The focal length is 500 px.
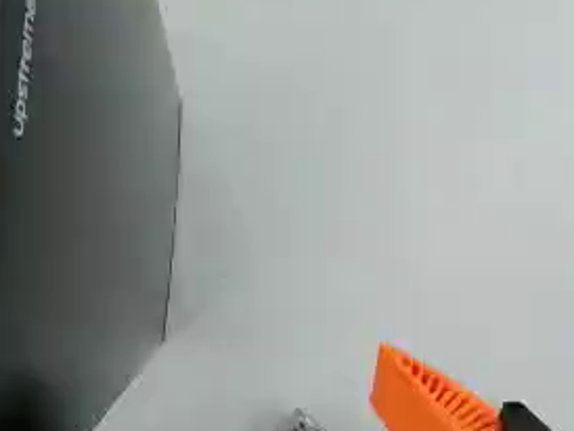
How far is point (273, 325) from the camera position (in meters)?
0.919

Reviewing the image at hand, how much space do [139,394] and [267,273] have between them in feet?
1.067

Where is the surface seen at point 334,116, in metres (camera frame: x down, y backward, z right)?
(-0.186, -0.999, 0.082)

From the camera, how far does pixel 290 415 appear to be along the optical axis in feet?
2.942

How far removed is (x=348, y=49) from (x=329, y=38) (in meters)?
0.041

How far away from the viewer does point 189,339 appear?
89.3 cm

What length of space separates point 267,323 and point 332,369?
141 millimetres

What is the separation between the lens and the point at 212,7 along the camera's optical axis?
3.280 ft

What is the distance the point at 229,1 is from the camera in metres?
1.005

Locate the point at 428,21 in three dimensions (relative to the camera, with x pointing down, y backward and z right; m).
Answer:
(-0.363, -1.046, 0.255)

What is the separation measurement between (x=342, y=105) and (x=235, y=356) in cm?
51.2

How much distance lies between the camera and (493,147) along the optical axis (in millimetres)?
1032

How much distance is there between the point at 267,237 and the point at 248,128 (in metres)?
0.211

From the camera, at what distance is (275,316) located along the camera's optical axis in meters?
0.922

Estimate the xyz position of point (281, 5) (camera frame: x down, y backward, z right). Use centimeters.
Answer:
(-40.6, -101.4, -1.7)

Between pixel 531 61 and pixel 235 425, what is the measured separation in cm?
86.8

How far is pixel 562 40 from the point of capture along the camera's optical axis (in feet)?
3.523

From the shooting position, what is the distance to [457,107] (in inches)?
40.65
